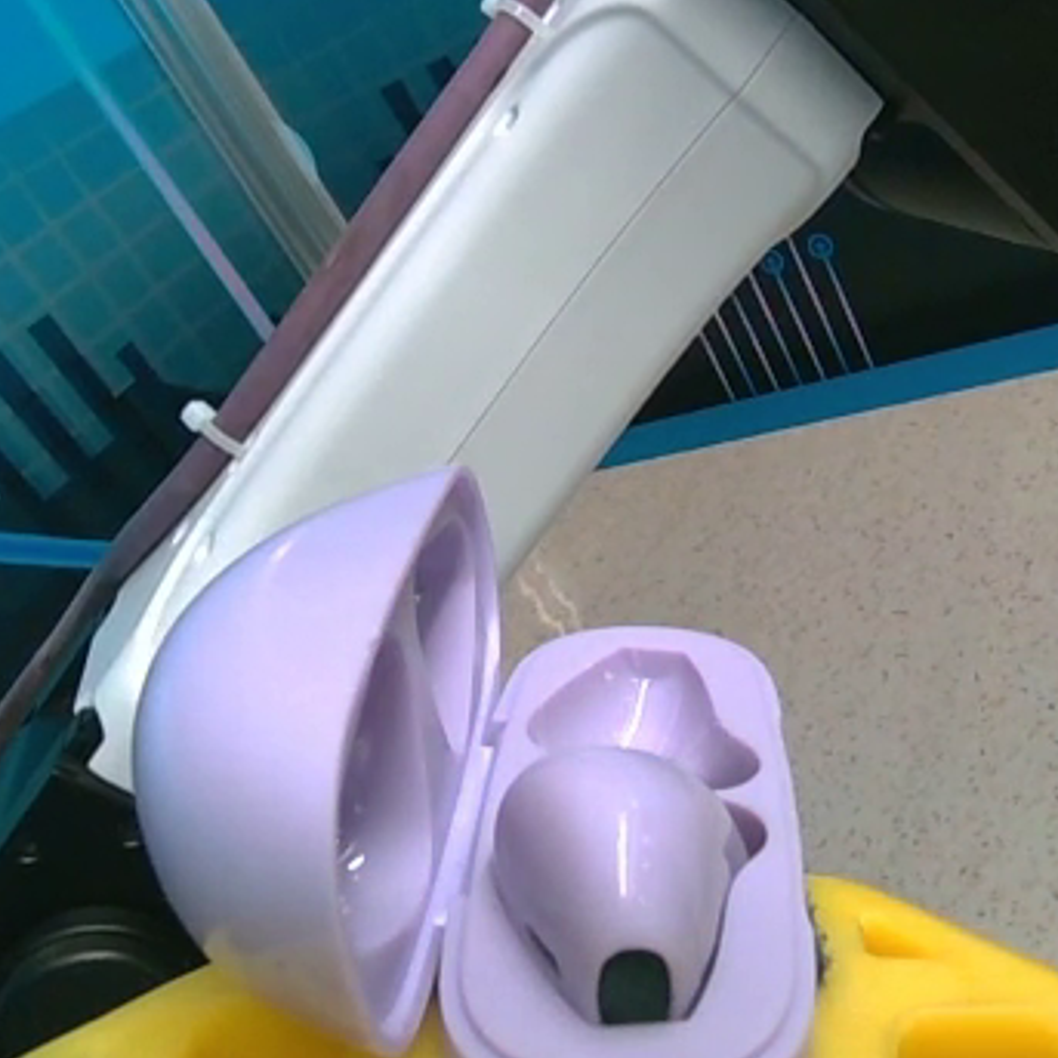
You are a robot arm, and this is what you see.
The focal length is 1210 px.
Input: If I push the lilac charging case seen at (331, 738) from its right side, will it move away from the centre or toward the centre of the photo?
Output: Away from the centre
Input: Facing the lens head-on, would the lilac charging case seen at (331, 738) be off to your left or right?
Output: Right
